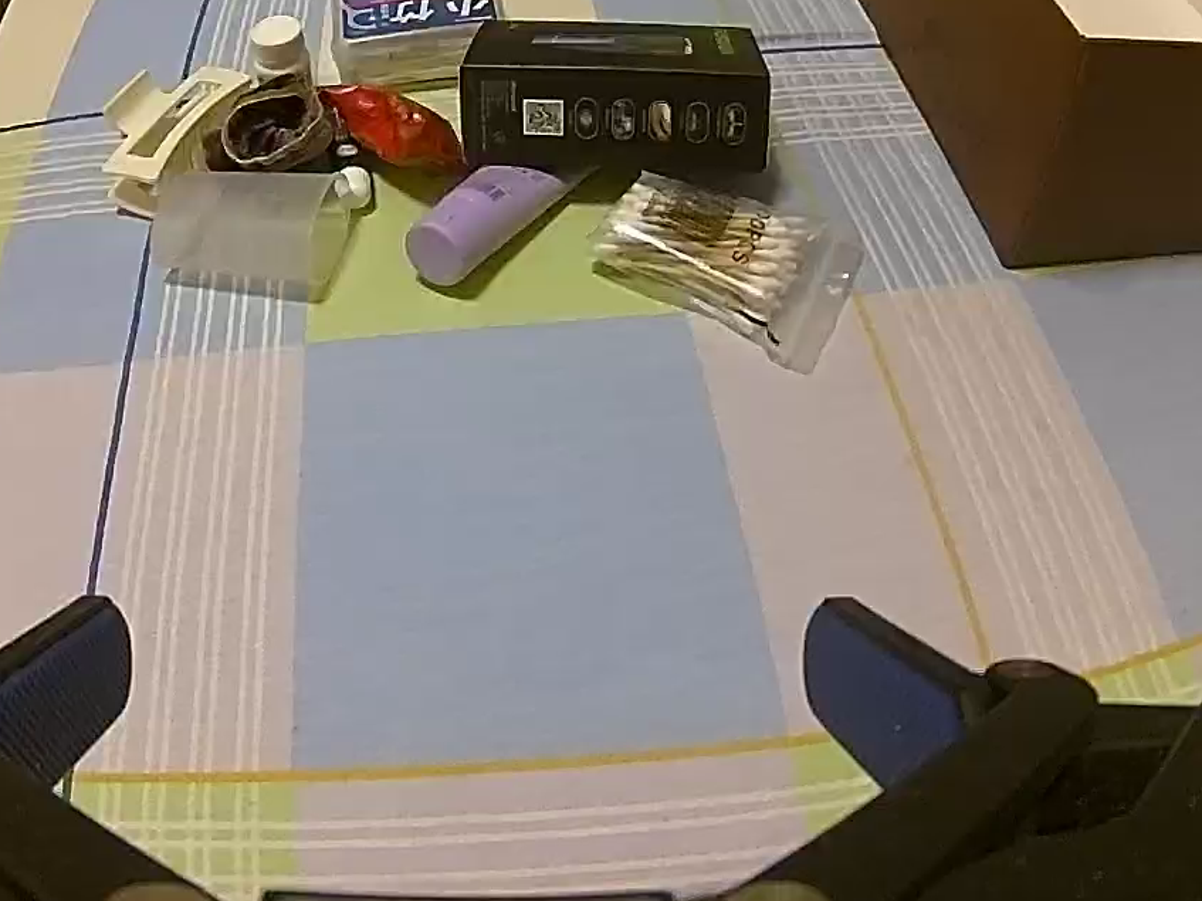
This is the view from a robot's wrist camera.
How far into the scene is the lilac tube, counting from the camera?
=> The camera is 0.416 m from the lilac tube.
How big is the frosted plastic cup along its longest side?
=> 0.081 m end to end.
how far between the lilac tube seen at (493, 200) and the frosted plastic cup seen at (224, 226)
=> Just about 0.108 m.
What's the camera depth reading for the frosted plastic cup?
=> That's 0.417 m.
